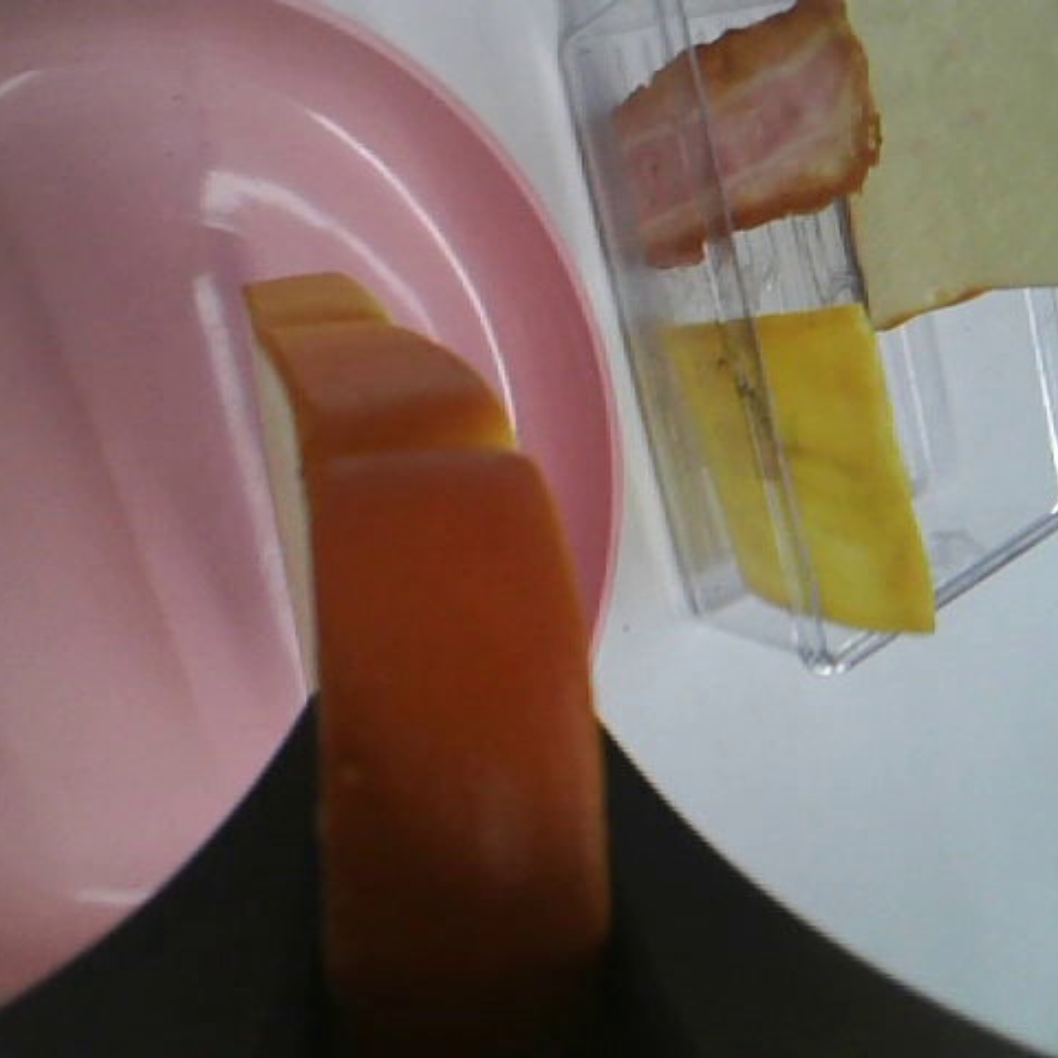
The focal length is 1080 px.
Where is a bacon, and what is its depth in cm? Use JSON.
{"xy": [790, 144], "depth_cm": 24.5}
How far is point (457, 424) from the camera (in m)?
0.096
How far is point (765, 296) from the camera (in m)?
0.344
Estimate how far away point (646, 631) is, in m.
0.324
